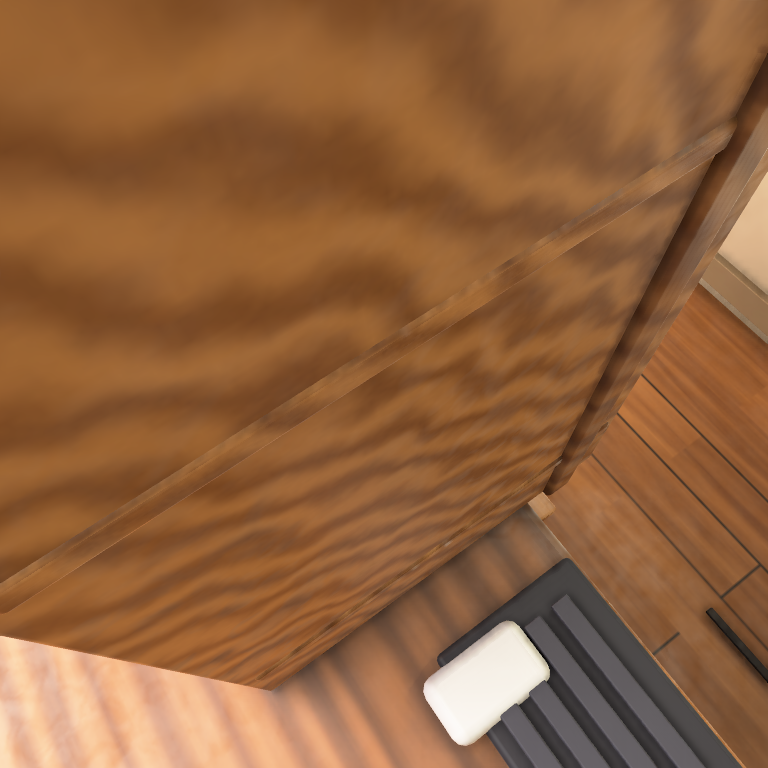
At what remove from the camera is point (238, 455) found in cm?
22.2

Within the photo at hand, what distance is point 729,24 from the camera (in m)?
0.206

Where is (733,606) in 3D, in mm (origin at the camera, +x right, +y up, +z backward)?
(676, -430, -1350)

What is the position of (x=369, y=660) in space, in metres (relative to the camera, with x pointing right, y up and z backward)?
(-0.013, -0.248, -0.626)

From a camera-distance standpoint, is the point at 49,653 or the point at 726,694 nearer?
the point at 49,653

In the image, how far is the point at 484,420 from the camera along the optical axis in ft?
1.215

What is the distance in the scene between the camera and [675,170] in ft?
0.852

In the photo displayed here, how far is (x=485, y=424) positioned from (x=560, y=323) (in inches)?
3.08

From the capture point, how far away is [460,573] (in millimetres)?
655

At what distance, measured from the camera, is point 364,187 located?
16.2cm

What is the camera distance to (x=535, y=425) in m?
0.451

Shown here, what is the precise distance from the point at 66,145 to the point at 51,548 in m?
0.133

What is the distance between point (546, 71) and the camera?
0.170 metres

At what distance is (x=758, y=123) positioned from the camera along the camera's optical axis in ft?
0.853

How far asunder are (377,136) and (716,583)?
1453 millimetres

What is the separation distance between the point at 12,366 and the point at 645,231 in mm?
252

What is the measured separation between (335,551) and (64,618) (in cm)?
17.1

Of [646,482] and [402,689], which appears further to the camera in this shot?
[646,482]

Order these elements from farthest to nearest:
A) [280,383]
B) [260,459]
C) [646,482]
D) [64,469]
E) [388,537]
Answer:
[646,482] → [388,537] → [260,459] → [280,383] → [64,469]

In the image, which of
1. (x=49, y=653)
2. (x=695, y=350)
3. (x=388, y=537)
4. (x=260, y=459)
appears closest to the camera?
(x=260, y=459)

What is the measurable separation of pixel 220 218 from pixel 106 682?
2.015 feet

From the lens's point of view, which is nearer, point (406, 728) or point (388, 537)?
point (388, 537)

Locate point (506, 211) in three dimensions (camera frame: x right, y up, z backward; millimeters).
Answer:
(37, 52, -211)
